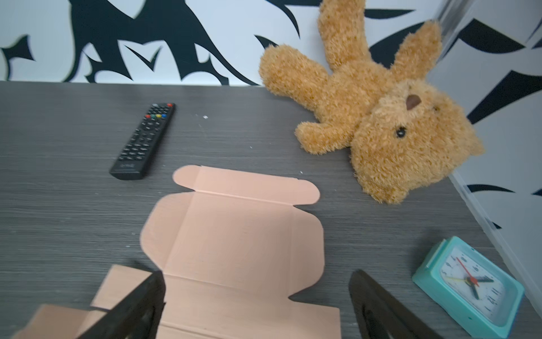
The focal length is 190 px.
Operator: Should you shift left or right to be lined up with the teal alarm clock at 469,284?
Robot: right
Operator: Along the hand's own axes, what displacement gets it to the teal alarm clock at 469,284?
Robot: right 0.196 m; down 0.078 m; forward 0.049 m
